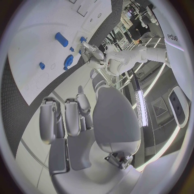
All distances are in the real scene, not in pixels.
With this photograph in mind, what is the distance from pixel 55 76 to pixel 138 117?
790 millimetres

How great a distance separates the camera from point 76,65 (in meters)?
0.437

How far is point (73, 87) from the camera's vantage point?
1.165 meters

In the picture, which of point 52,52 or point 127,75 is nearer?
point 52,52

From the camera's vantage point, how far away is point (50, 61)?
0.139 m

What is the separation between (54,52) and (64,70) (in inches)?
6.88

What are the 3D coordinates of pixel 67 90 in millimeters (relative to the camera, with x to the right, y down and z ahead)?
(-580, -115, 1066)

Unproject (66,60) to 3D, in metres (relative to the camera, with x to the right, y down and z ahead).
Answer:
(-0.144, -0.147, 0.224)

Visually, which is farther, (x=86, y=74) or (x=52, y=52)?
(x=86, y=74)

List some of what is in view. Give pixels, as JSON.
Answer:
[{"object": "blue cylinder", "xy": [61, 39]}, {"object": "task board", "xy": [36, 36]}]

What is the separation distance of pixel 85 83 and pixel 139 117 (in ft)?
4.173

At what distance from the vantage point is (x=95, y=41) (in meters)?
0.373

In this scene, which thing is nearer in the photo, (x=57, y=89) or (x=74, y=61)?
(x=74, y=61)

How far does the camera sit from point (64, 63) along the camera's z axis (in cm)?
23.3

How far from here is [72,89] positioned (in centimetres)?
114.2

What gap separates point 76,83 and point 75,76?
132 millimetres

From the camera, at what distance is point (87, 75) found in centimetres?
141.7

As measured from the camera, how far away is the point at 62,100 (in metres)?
0.908
